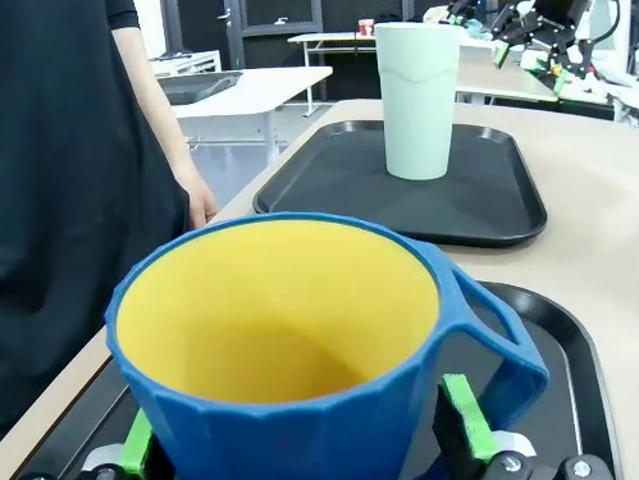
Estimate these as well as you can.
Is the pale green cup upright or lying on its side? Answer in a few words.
Standing upright

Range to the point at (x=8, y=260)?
259 millimetres, roughly.

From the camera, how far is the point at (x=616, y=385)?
212 millimetres, roughly.

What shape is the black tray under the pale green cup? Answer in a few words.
Rectangle with rounded corners

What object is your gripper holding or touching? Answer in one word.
Mug

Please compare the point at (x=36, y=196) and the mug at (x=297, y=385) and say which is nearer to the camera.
That would be the mug at (x=297, y=385).

